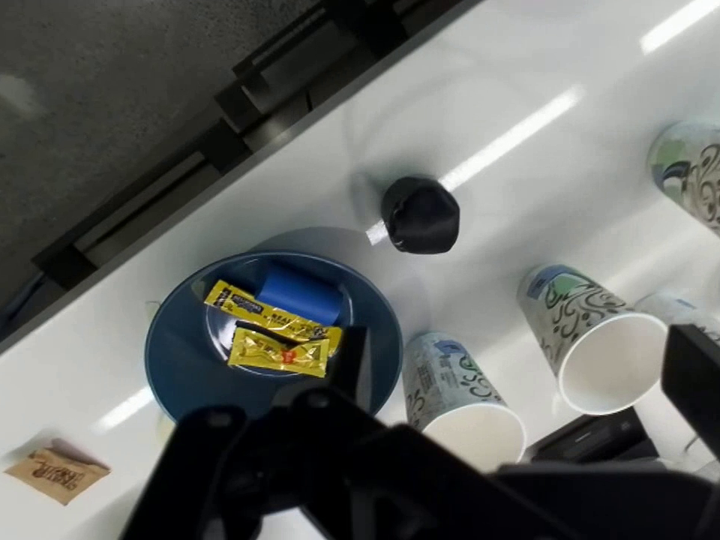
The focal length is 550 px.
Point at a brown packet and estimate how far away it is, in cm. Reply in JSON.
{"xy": [58, 475], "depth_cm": 46.1}
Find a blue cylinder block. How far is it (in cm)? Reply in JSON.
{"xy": [301, 294], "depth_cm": 40.6}
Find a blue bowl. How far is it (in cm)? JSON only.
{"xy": [191, 382], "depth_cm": 41.3}
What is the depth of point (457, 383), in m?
0.406
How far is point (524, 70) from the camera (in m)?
0.393
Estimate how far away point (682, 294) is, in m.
0.520
